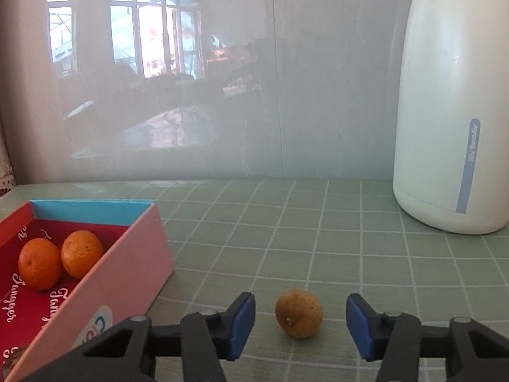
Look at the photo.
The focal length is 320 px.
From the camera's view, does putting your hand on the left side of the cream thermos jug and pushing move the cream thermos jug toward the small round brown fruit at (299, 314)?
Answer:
no
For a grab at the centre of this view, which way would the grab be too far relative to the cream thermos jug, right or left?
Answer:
left
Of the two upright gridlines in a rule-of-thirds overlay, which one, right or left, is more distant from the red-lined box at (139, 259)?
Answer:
right
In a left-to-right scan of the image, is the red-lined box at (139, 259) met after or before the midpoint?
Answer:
before
